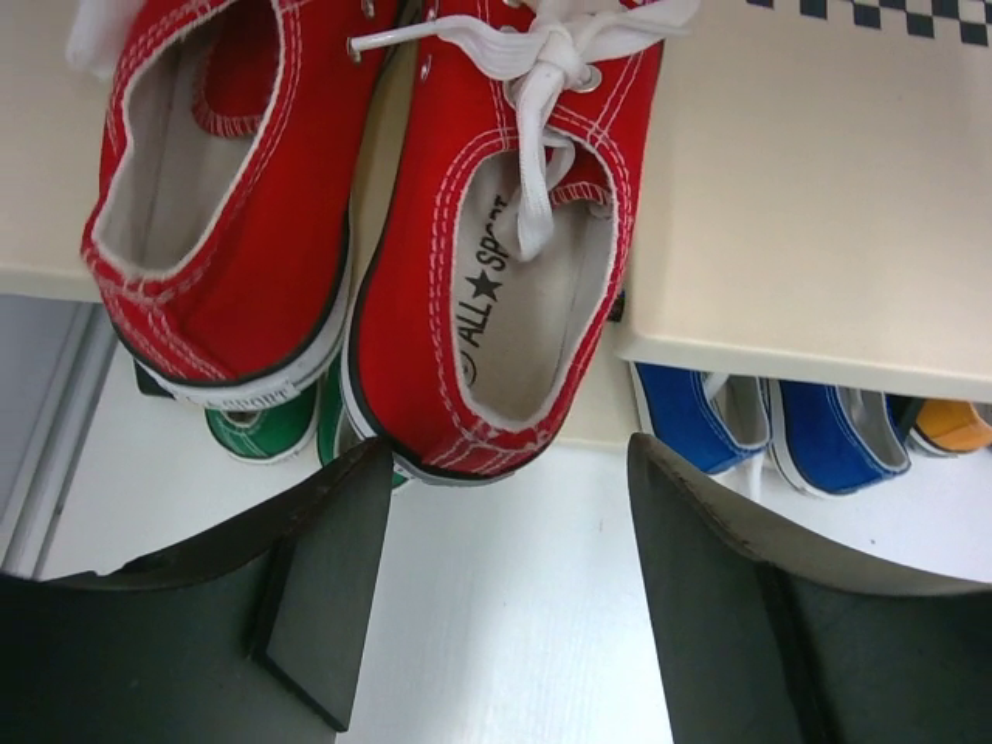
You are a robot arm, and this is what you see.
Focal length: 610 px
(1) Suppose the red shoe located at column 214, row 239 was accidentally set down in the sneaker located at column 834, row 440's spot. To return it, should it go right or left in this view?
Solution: Left
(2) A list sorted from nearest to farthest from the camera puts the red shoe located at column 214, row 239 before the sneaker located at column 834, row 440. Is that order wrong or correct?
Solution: Correct
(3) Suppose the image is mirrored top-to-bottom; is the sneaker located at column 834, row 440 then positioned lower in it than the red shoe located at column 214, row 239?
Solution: No
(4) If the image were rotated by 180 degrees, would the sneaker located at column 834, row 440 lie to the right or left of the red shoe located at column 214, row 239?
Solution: Left
